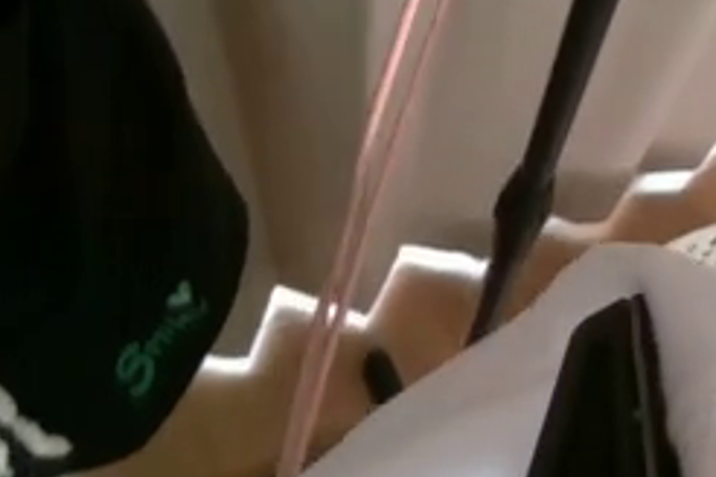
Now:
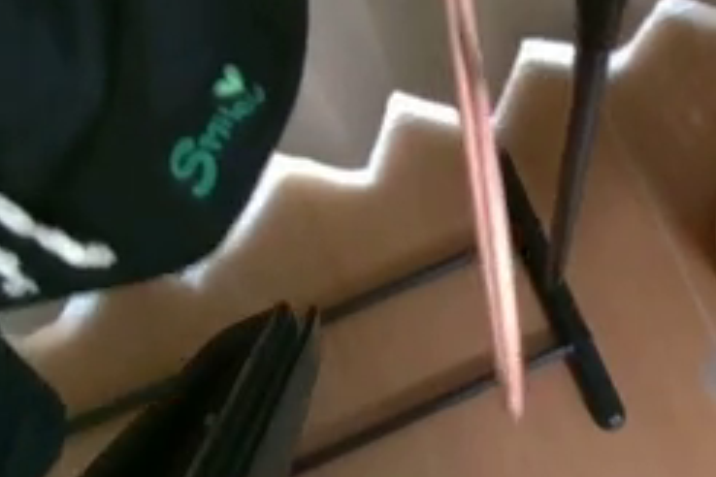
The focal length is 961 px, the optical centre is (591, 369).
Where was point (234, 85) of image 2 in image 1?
[183, 298]
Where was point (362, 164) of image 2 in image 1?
[244, 353]
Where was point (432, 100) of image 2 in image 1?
[308, 294]
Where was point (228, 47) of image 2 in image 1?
[183, 266]
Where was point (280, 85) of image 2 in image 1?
[221, 298]
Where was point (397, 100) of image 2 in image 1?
[278, 294]
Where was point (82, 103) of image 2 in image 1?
[58, 306]
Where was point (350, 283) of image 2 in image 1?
[230, 474]
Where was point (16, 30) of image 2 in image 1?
[14, 245]
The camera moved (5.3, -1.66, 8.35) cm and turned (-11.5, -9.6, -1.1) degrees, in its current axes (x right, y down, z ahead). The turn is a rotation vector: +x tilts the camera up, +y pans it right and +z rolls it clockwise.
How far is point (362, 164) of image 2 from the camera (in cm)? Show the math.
Same point in image 1: (244, 353)
Lens distortion: small
Without the rotation = (244, 353) rotated by (11.5, 9.6, 1.1) degrees = (414, 156)
Shift in x = 414 − 362 = 52 px
Pixels from centre = 414 − 591 = -177 px
Depth = (focal length × move right − pixels from centre × move ahead) ÷ shift = (961 × 5.3 − (-177) × 8.35) ÷ 52 = (5093.3 − (-1477.95)) ÷ 52 = 6571.25 ÷ 52 = 126.4 cm
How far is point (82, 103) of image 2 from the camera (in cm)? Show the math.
Same point in image 1: (58, 306)
Lens distortion: small
Without the rotation = (58, 306) rotated by (11.5, 9.6, 1.1) degrees = (242, 110)
Shift in x = 242 − 82 = 160 px
Pixels from centre = 242 − 591 = -349 px
Depth = (focal length × move right − pixels from centre × move ahead) ÷ shift = (961 × 5.3 − (-349) × 8.35) ÷ 160 = (5093.3 − (-2914.15)) ÷ 160 = 8007.45 ÷ 160 = 50.0 cm
